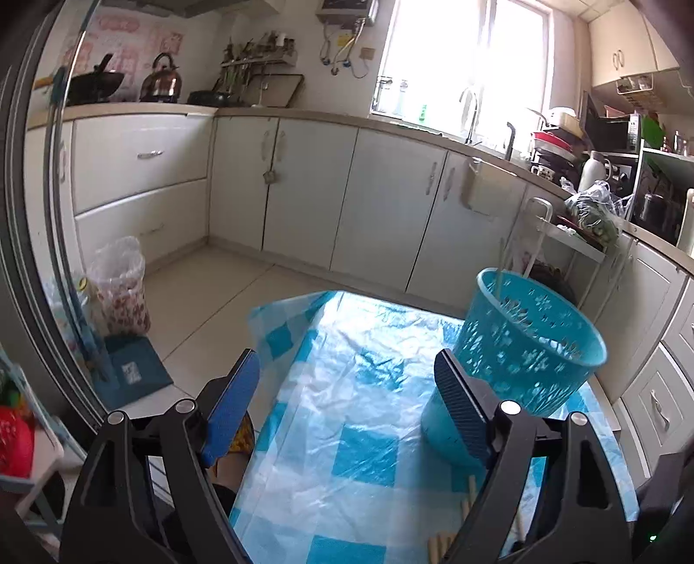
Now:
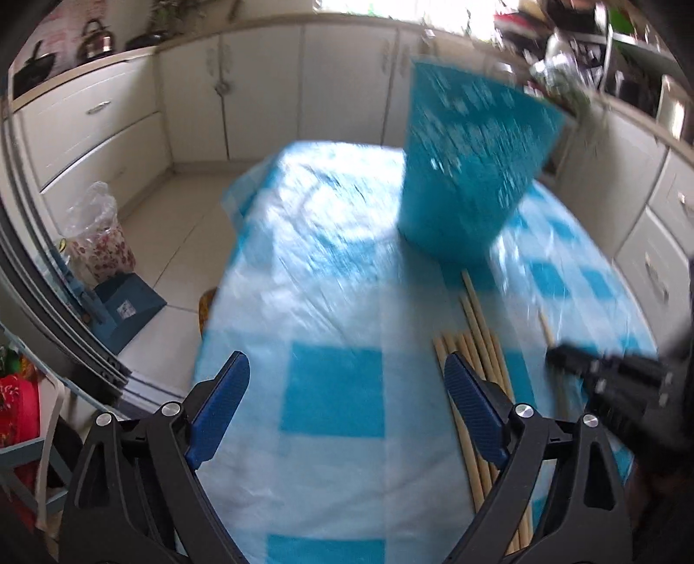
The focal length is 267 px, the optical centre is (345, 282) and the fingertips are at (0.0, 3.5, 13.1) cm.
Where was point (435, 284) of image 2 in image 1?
[443, 486]
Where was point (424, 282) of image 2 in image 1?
[433, 484]
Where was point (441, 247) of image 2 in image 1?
[454, 453]
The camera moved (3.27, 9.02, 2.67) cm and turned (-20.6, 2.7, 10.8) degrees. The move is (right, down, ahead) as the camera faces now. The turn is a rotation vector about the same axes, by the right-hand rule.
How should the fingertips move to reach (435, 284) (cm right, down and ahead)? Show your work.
Same point in image 1: (443, 486)
Lens distortion: too large to triangulate
Depth by eye ~ 20.4 cm
Right of the camera ~ 7.2 cm
Down from the camera ~ 0.2 cm
From the fingertips = (right, down, depth) - fingertips = (7.2, 0.2, 20.4) - (0.0, 3.5, 13.1) = (7.2, -3.3, 7.3) cm
Between the fingers? no
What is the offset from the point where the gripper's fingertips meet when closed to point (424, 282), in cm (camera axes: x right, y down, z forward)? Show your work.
Same point in image 1: (433, 484)
Lens distortion: too large to triangulate
Depth by eye ~ 20.5 cm
Right of the camera ~ 6.3 cm
Down from the camera ~ 0.0 cm
From the fingertips = (right, down, depth) - fingertips = (6.3, 0.0, 20.5) - (0.0, 3.5, 13.1) = (6.3, -3.5, 7.4) cm
Between the fingers? no
